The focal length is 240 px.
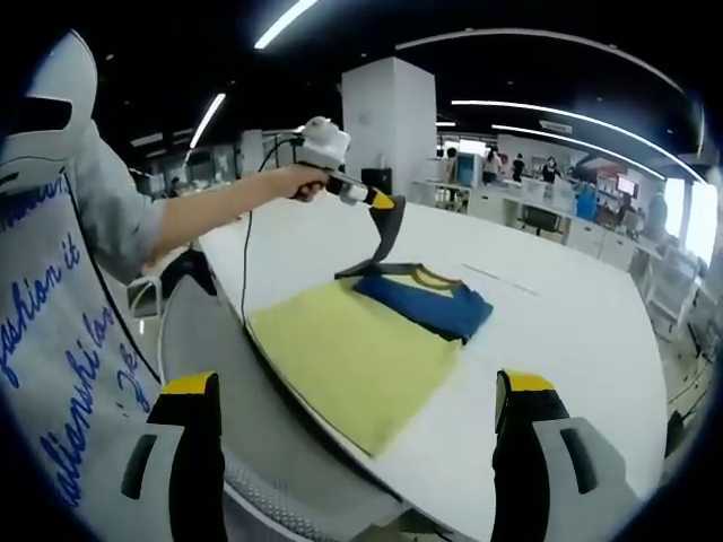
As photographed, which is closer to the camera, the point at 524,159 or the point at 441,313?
the point at 441,313

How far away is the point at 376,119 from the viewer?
2.769m

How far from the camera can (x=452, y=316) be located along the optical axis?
43.7 cm

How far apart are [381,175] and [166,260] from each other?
2.574 m

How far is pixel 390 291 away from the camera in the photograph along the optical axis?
1.768 ft

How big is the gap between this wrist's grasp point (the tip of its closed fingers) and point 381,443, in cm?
18.8

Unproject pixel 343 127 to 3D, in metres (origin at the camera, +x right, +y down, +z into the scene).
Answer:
(-0.210, -2.270, 3.268)

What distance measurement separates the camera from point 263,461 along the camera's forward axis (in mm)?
211

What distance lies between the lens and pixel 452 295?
0.514 meters

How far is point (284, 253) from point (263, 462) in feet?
2.117

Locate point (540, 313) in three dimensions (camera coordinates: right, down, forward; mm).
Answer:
(427, 98, 430)

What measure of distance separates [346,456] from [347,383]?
0.373ft

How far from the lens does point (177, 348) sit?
23.2 cm

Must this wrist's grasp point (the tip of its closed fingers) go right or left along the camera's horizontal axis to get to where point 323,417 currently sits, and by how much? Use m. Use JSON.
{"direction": "left", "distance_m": 0.056}

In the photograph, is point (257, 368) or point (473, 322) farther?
point (473, 322)

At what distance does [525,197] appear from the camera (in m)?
1.902

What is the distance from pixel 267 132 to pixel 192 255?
613.8 cm

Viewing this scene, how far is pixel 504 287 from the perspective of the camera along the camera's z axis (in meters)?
0.540

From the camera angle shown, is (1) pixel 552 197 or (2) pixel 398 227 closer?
(2) pixel 398 227

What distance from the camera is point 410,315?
0.455 m

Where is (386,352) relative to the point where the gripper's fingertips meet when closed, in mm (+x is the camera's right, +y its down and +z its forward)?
(37, 80, 249)

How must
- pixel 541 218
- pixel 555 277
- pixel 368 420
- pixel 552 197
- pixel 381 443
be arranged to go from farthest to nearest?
pixel 541 218
pixel 552 197
pixel 555 277
pixel 368 420
pixel 381 443

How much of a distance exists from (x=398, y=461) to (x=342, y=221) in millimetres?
990

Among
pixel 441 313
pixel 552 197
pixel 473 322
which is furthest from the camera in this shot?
pixel 552 197

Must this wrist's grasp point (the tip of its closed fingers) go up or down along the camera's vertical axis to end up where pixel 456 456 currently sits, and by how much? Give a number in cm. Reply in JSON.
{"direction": "down", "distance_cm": 16.8}

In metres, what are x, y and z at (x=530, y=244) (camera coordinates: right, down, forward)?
(0.730, -0.113, 0.811)

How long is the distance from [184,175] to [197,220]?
6.991 metres
